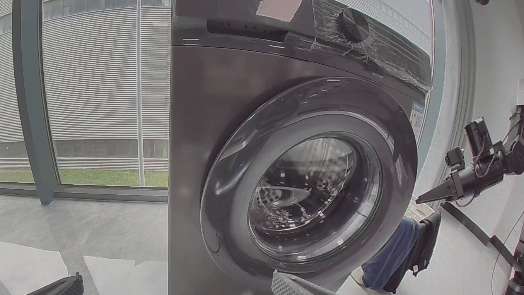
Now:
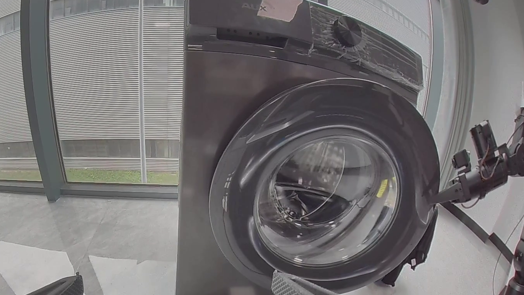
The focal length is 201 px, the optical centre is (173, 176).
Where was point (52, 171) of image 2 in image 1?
[45, 173]
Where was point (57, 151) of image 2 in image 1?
[50, 153]
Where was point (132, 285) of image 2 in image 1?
[124, 292]
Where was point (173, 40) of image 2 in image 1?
[169, 38]
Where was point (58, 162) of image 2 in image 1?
[51, 164]
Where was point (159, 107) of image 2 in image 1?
[157, 107]
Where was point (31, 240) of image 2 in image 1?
[24, 243]
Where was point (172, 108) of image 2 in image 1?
[169, 110]
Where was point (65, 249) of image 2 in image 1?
[60, 252]
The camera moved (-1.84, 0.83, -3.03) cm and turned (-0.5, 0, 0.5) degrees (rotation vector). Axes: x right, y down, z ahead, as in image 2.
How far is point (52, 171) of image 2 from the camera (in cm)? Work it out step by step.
In image 1: (45, 173)
Lens distortion: too large to triangulate
Depth ≈ 112.6 cm
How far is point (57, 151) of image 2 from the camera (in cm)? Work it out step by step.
In image 1: (50, 153)
Lens distortion: too large to triangulate
Depth ≈ 115.8 cm
